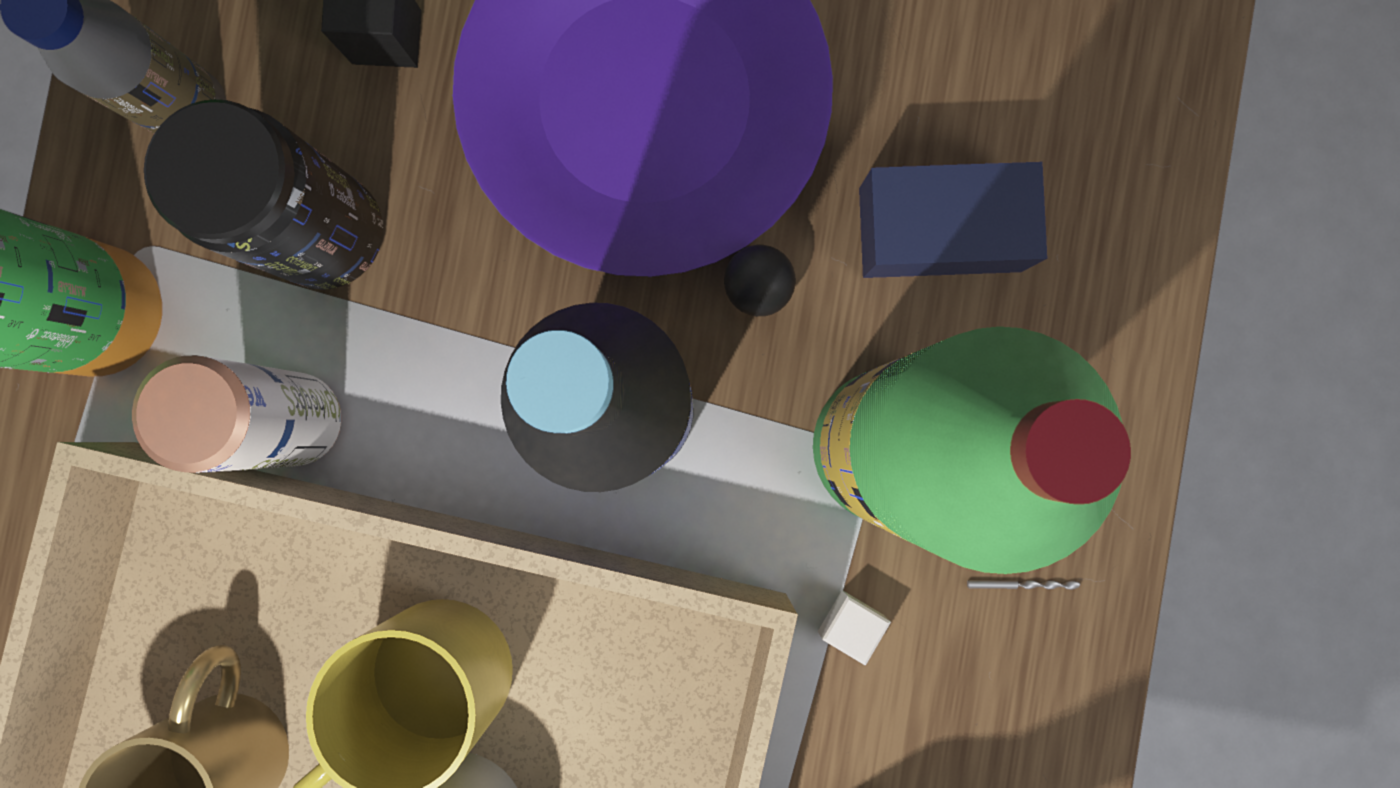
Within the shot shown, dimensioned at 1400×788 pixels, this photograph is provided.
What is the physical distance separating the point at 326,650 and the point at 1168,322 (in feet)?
1.681

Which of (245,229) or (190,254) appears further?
(190,254)

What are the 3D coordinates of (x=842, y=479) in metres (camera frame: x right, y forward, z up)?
(0.066, 0.509, -0.040)

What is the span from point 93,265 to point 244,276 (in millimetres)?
83

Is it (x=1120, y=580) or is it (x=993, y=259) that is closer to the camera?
(x=993, y=259)

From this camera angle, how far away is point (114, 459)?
1.794 ft

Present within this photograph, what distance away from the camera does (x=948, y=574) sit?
2.031 feet

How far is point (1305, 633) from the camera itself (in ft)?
5.072

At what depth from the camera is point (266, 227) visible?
491 mm

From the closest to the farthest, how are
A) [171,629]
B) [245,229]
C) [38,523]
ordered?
1. [245,229]
2. [38,523]
3. [171,629]

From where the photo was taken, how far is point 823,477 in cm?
59.7

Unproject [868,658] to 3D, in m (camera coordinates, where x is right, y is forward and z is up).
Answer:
(0.091, 0.590, -0.143)

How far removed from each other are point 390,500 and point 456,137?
0.212m

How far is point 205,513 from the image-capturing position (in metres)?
0.617

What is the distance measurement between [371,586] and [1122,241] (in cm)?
47.0

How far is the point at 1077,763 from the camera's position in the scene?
0.614 m

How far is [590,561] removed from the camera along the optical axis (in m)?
0.562

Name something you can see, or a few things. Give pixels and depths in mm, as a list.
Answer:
- bottle (111, 57): 520 mm
- can (233, 416): 489 mm
